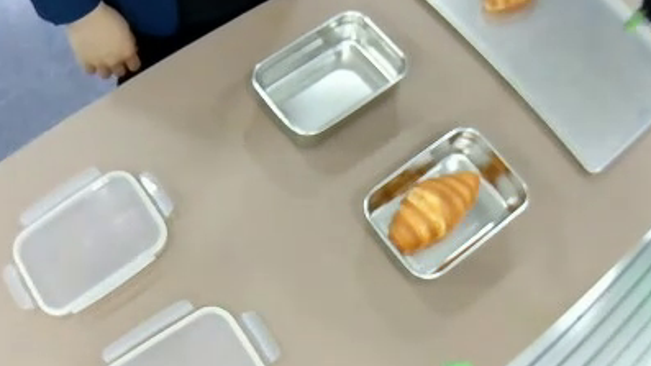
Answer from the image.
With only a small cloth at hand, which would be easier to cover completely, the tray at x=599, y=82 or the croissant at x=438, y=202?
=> the croissant
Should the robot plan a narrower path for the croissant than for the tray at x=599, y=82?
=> yes
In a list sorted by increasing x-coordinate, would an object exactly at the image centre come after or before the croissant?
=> before
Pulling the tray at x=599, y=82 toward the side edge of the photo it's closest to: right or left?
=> right
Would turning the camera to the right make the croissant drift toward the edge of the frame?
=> no
